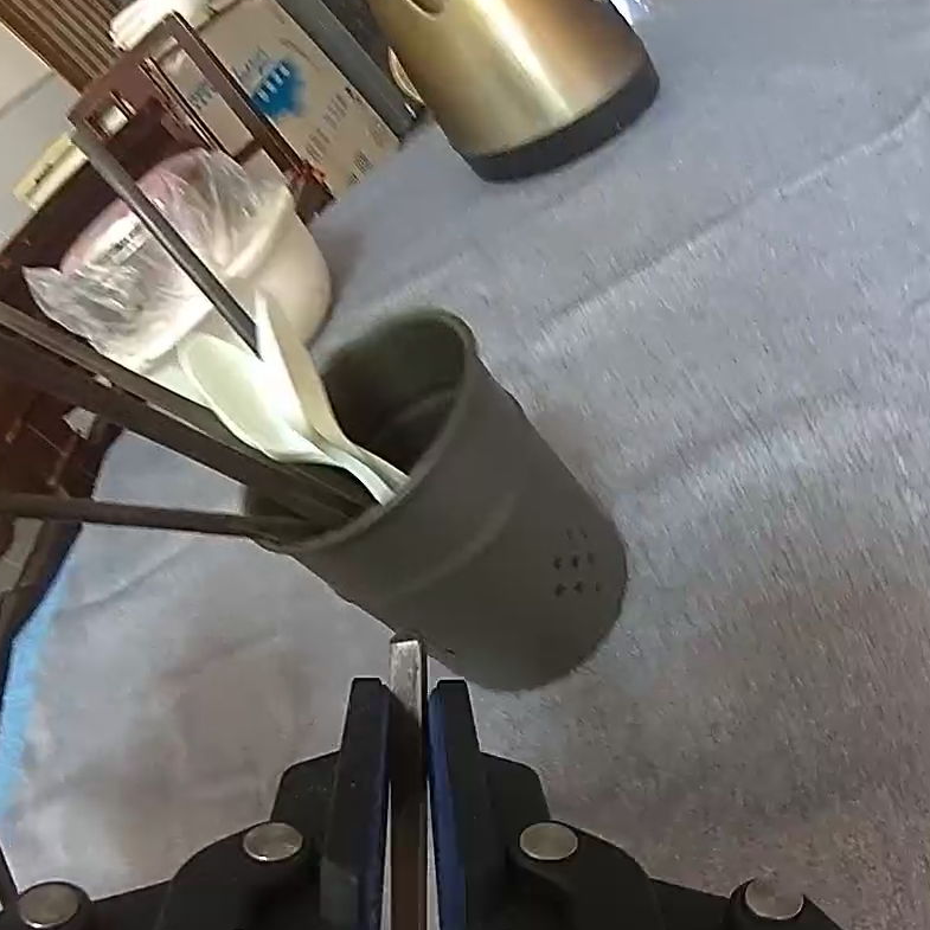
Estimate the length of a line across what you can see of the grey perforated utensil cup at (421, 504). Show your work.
True span ≈ 12.1 cm
Edge pixels: (322, 369), (551, 680)
Apparent span = √((551 - 322)² + (680 - 369)²) = 386 px
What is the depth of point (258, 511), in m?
0.189
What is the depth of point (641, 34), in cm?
47.1
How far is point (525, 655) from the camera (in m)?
0.213
